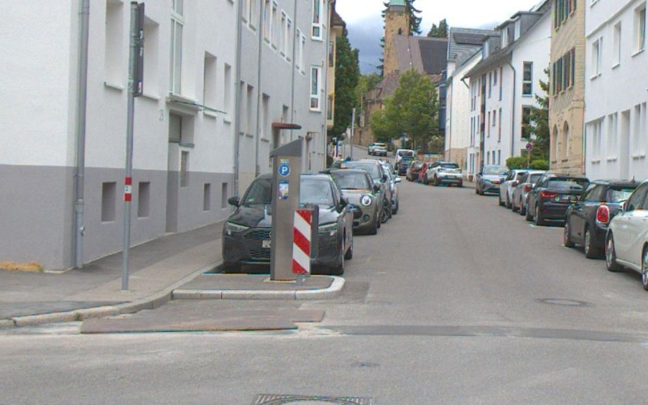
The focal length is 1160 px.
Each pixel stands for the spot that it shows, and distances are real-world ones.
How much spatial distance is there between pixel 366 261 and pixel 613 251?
4123 mm

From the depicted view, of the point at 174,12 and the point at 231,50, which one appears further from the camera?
the point at 231,50

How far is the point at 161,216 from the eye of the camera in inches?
833

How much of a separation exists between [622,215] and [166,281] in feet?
25.5

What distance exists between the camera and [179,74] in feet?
78.5

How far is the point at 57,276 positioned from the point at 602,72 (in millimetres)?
30858

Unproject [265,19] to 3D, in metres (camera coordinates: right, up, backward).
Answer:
(-1.70, 5.14, -34.22)

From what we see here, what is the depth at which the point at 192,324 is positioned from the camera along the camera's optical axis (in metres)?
11.2

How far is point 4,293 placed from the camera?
13.2 metres

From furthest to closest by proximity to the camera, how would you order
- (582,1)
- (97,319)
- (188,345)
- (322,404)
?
(582,1) → (97,319) → (188,345) → (322,404)

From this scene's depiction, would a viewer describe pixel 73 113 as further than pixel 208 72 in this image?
No

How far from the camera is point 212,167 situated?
85.2ft

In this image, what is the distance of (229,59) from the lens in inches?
1096

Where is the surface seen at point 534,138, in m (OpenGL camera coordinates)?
(13.88, 4.07, -76.00)

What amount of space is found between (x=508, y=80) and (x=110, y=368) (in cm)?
7044

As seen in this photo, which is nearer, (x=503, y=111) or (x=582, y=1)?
(x=582, y=1)

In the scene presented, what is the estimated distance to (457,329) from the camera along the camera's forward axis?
435 inches

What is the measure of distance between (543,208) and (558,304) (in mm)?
17373

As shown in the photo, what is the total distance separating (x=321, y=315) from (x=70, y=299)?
9.07ft

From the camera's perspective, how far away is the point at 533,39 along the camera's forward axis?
76.0m

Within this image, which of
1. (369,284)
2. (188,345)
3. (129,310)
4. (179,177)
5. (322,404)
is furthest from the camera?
(179,177)

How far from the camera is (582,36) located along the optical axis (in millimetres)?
50867

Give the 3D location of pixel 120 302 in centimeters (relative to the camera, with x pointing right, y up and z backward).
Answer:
(-219, -103, -1278)
